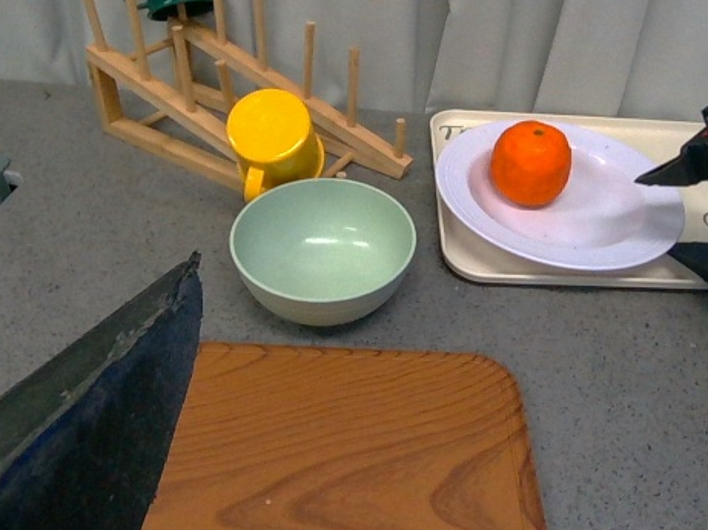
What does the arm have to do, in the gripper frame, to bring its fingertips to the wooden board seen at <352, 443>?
3.7 cm left, 26.4 cm down, 16.3 cm forward
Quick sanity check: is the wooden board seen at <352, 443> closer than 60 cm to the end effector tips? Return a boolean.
true
